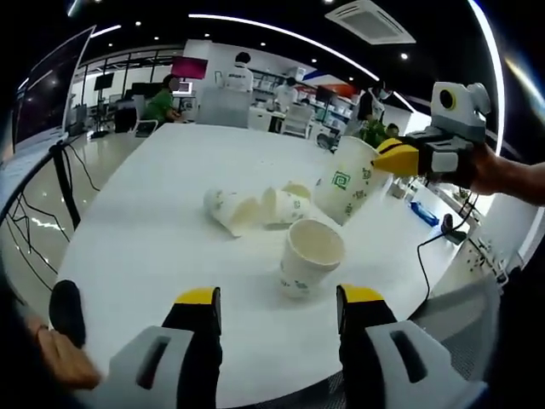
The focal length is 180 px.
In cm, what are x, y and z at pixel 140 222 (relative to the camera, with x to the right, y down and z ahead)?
(-24.8, 3.2, 26.0)

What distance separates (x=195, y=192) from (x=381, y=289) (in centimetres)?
44.0

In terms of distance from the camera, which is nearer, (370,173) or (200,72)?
(370,173)

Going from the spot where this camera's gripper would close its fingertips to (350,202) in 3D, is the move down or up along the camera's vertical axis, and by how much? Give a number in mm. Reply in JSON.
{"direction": "up", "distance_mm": 53}

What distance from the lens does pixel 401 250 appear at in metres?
0.392

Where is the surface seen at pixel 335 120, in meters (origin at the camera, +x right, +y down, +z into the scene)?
(1.799, -2.624, 4.972)

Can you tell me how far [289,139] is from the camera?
44.44 inches

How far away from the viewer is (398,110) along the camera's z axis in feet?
15.319

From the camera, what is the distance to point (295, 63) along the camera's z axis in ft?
13.753

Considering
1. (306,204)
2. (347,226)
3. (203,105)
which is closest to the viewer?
(306,204)

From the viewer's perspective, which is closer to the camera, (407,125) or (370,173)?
(370,173)

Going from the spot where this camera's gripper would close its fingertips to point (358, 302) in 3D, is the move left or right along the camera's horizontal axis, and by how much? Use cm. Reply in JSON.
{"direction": "right", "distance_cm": 4.6}

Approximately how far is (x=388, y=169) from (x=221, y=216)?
24.9 centimetres

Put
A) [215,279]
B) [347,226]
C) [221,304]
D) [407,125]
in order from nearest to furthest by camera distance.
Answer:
[221,304], [215,279], [347,226], [407,125]

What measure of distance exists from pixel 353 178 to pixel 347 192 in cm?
1.5

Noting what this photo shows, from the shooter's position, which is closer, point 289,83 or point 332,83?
point 289,83

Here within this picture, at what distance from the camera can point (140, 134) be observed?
1.547 metres

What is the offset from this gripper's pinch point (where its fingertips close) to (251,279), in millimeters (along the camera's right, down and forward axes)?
(-34, 57, 119)

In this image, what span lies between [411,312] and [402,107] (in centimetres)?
689.4

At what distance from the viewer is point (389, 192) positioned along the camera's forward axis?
0.785m

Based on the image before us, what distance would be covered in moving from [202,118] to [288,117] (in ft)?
6.157

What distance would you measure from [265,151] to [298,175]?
234 mm

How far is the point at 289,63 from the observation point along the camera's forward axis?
4142 millimetres

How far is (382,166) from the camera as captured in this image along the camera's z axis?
147 millimetres

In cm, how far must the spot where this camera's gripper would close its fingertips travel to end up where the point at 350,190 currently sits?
10.9

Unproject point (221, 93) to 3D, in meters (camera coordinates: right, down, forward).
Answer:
(-0.498, -1.007, 1.348)

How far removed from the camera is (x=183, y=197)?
356 mm
